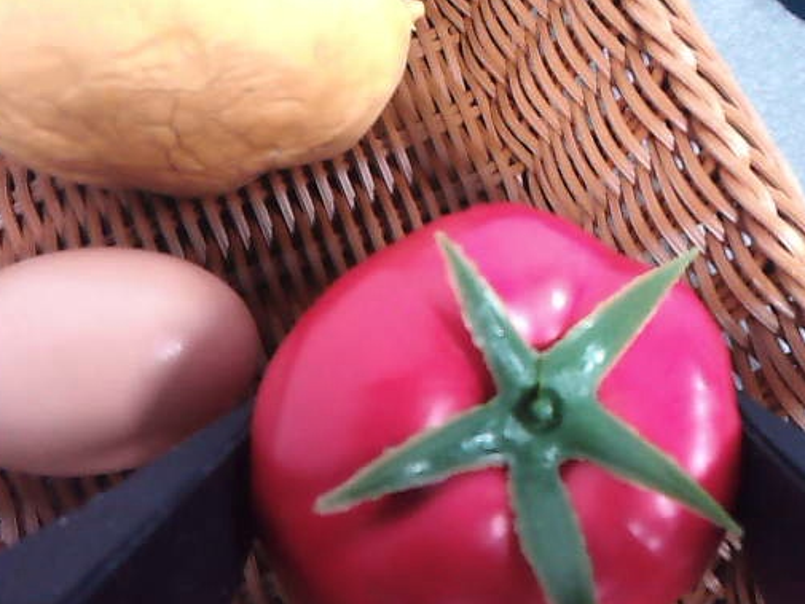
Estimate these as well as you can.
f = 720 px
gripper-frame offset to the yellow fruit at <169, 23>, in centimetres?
left 6.1 / up 6.1 / forward 3.3
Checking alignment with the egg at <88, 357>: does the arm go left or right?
left
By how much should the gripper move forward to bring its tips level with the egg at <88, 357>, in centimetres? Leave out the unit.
1.3
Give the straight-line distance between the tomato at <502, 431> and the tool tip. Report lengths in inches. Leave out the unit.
0.9
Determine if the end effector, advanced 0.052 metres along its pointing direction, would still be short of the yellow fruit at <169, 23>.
No.
